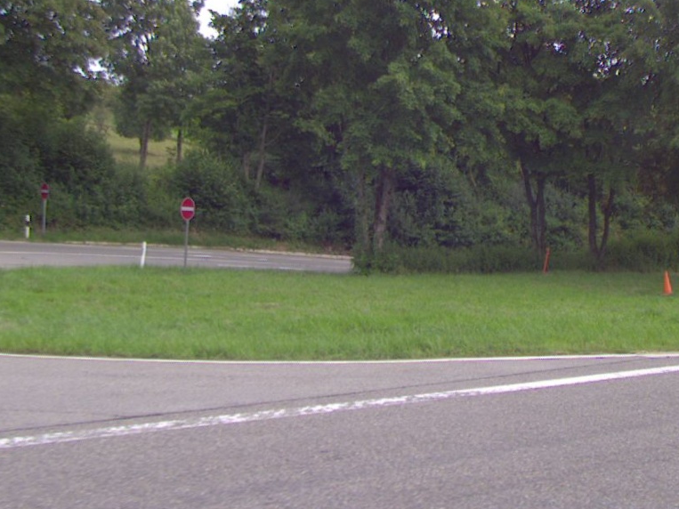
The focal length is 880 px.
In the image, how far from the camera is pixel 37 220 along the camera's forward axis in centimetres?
4183

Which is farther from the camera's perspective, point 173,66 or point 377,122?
point 173,66

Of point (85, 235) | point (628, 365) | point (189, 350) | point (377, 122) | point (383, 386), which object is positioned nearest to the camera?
point (383, 386)

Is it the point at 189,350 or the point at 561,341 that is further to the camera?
the point at 561,341

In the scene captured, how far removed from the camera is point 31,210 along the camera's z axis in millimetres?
41741

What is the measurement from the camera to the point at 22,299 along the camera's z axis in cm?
1998

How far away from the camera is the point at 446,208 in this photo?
56.7 metres

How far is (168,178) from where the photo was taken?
48338 mm

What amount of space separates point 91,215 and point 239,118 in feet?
39.4

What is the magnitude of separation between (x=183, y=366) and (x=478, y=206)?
160 feet

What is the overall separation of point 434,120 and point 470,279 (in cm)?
529

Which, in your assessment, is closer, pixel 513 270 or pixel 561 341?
pixel 561 341

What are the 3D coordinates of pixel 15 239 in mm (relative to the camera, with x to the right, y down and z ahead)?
(-14016, -606, 38699)

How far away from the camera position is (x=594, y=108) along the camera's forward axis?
32.4 m

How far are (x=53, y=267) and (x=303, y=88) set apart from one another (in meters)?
12.9

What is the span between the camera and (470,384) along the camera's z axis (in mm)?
9523

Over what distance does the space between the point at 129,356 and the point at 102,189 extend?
110ft

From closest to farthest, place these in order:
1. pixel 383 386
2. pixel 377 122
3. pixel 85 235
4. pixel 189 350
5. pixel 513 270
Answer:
pixel 383 386 < pixel 189 350 < pixel 377 122 < pixel 513 270 < pixel 85 235

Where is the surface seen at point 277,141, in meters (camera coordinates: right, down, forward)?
(-3.76, -6.53, 53.55)

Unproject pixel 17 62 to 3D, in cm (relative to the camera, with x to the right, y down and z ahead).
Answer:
(-1383, -791, 3831)

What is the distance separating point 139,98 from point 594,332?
6190 centimetres

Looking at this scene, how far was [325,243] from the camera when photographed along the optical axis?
5152 cm

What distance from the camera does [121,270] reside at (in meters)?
29.2
